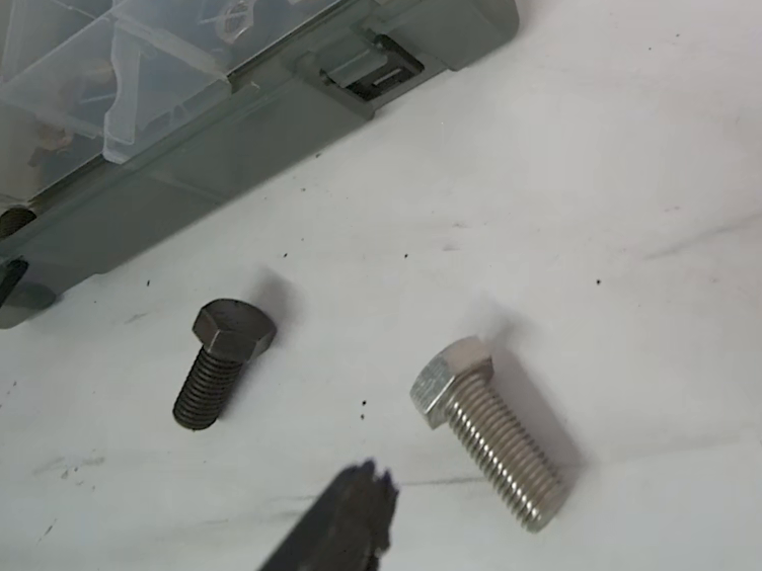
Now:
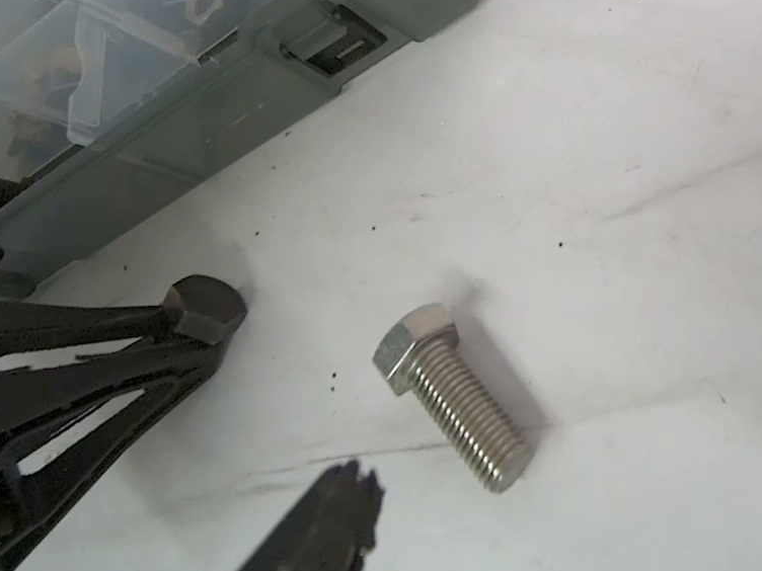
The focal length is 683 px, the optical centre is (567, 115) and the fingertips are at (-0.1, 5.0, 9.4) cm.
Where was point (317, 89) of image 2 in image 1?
[352, 114]
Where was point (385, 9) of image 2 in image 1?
[424, 39]
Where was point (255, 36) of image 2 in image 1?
[296, 62]
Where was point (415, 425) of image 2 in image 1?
[449, 458]
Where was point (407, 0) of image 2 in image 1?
[446, 30]
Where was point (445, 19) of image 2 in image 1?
[482, 50]
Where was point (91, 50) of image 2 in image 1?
[126, 66]
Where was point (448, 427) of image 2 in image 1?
[487, 463]
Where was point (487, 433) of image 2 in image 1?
[526, 470]
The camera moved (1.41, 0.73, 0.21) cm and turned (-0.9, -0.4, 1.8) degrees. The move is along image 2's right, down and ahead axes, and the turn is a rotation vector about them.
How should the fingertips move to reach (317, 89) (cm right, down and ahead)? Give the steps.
In image 1: (352, 114)
Lens distortion: small
With the camera's turn undone = (352, 114) rotated by (0.9, 0.4, -1.8) degrees = (357, 110)
Shift in x = 357 - 317 = 40 px
Pixels from centre = 357 - 567 = -210 px
Depth = (focal length * move right - pixels from centre * move ahead) / shift = (683 * 1.41 - (-210) * 0.21) / 40 = (963.03 - (-44.1)) / 40 = 1007.13 / 40 = 25.2 cm
Right of the camera = (x - centre x) * depth / focal length = (317 - 567) * 25.2 / 683 = -9.2 cm
Down from the camera = (y - centre y) * depth / focal length = (89 - 115) * 25.2 / 683 = -1.0 cm
Offset = (right, down, depth) - fingertips = (-9.2, -1.0, 25.2) - (-0.1, 5.0, 9.4) = (-9.1, -6.0, 15.8) cm
Between the fingers? no
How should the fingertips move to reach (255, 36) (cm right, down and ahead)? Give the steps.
In image 1: (296, 62)
Lens distortion: small
With the camera's turn undone = (296, 62) rotated by (0.9, 0.4, -1.8) degrees = (299, 60)
Shift in x = 299 - 255 = 44 px
Pixels from centre = 299 - 567 = -268 px
Depth = (focal length * move right - pixels from centre * move ahead) / shift = (683 * 1.41 - (-268) * 0.21) / 44 = (963.03 - (-56.28)) / 44 = 1019.31 / 44 = 23.2 cm
Right of the camera ≈ -10.6 cm
Down from the camera ≈ -2.5 cm
Offset = (right, down, depth) - fingertips = (-10.6, -2.5, 23.2) - (-0.1, 5.0, 9.4) = (-10.5, -7.5, 13.8) cm
Between the fingers? no
